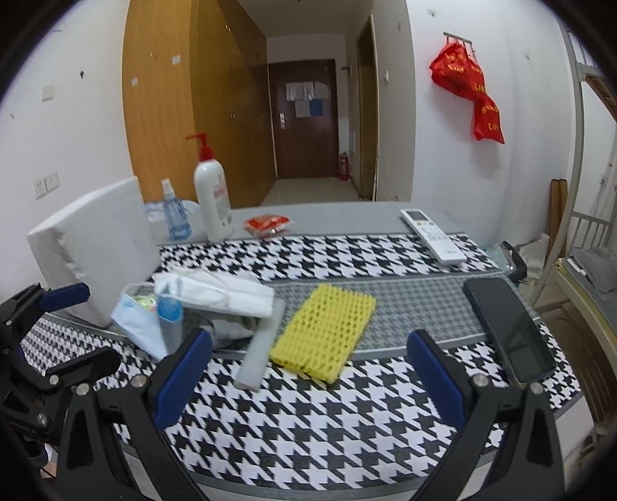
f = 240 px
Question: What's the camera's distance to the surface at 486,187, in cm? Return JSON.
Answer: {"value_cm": 114.4}

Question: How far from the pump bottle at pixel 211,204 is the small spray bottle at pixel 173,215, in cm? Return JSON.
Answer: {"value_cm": 11.4}

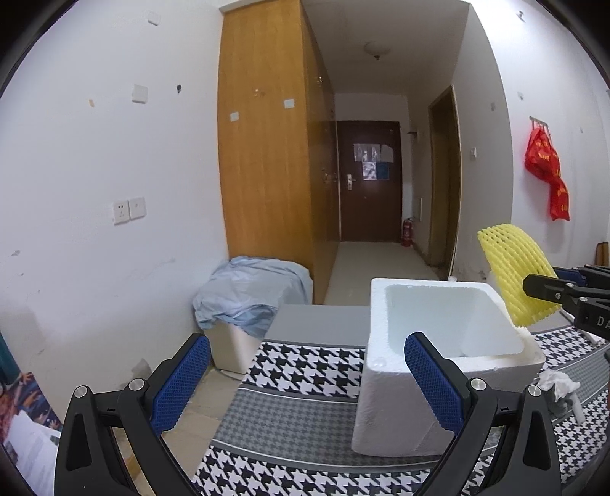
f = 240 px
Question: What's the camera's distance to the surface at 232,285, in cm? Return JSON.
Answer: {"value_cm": 125.3}

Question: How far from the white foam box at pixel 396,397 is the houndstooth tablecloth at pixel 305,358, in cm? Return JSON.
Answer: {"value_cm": 26.0}

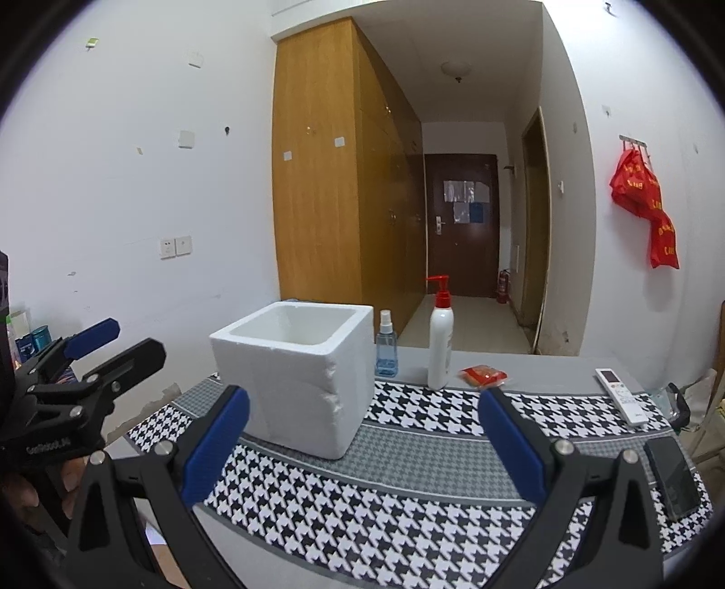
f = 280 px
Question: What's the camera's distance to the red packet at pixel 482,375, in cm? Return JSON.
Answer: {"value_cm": 46.0}

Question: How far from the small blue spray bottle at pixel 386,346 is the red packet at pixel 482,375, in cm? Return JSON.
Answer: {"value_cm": 18.8}

